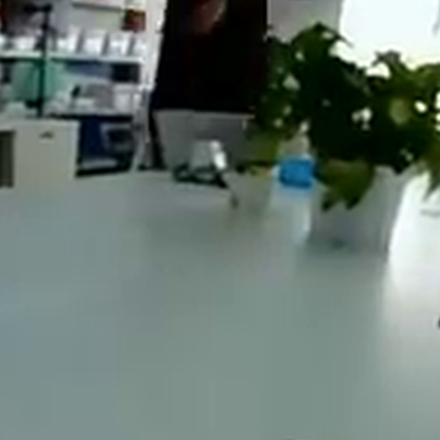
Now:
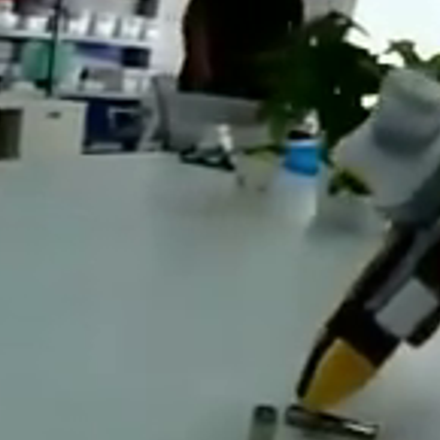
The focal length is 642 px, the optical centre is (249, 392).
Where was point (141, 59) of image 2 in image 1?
[131, 73]
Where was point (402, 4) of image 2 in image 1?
[388, 10]
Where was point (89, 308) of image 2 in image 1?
[86, 345]
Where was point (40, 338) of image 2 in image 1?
[39, 380]
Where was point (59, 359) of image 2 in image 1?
[58, 401]
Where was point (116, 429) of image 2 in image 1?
out of view
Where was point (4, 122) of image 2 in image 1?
out of view
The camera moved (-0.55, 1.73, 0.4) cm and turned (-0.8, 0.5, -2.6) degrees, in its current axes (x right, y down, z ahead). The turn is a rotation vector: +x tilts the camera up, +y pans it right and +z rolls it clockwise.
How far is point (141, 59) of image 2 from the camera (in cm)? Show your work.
Same point in image 1: (131, 73)
Lens distortion: too large to triangulate
Estimated depth ≈ 462.5 cm
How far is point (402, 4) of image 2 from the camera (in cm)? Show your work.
Same point in image 1: (388, 10)
Lens distortion: too large to triangulate
Estimated depth ≈ 411.1 cm
